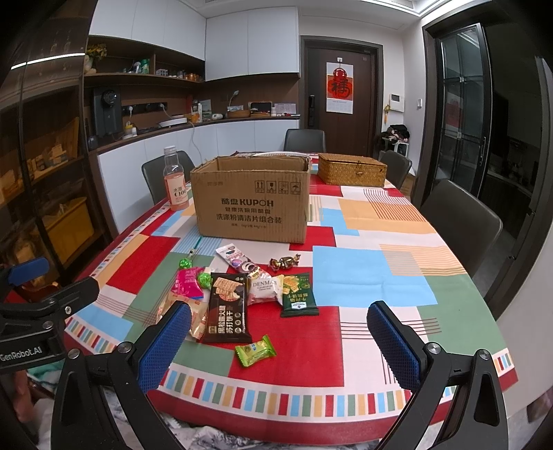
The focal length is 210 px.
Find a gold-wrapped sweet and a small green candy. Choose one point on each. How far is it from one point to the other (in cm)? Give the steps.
Gold-wrapped sweet: pixel (285, 262), depth ≈ 36.8 cm
Small green candy: pixel (256, 350), depth ≈ 22.6 cm
Gap across the image ≈ 9.8 cm
Depth gap = 36.8 - 22.6 = 14.2 cm
Straight-line distance = √(gap across the image² + depth gap²) = √(9.8² + 14.2²) = 17.3 cm
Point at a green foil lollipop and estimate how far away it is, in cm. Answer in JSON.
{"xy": [186, 264], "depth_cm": 35.5}
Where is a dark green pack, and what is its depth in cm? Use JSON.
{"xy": [297, 294], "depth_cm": 30.7}
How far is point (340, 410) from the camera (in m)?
0.167
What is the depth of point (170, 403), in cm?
16.5
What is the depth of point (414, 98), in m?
1.577
